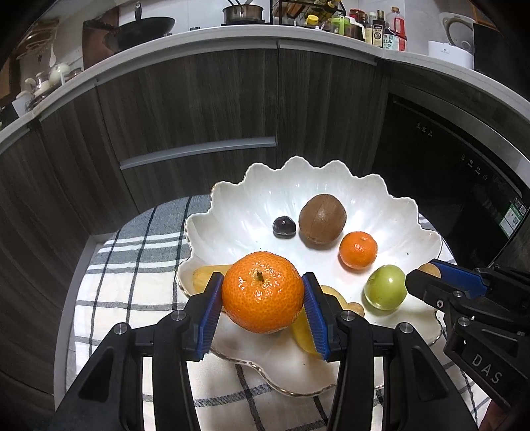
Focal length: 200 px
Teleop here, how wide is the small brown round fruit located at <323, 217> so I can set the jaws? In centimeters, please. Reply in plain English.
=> A grasp on the small brown round fruit located at <323, 217> requires a jaw opening of about 6 cm.
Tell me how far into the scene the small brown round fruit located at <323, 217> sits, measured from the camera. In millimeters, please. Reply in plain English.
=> The small brown round fruit located at <323, 217> appears at a camera distance of 226 mm.
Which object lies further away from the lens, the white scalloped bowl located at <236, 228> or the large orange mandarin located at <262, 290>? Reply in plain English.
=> Comparing the white scalloped bowl located at <236, 228> with the large orange mandarin located at <262, 290>, the object at greater depth is the white scalloped bowl.
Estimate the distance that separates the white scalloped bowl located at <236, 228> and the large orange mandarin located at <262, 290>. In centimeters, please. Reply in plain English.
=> Measured in 3D, the distance from the white scalloped bowl located at <236, 228> to the large orange mandarin located at <262, 290> is 16 cm.
